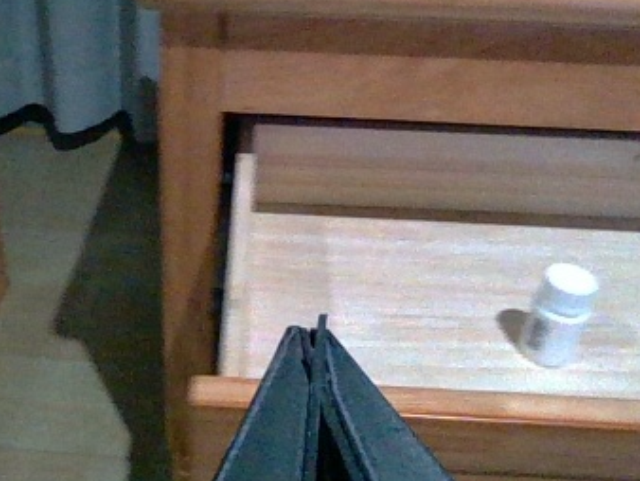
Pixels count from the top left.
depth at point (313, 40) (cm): 43.2
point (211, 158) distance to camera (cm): 44.2
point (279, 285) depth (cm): 46.7
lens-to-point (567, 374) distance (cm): 41.9
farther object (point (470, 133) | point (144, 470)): point (144, 470)
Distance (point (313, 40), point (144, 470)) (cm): 44.5
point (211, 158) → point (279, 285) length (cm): 8.9
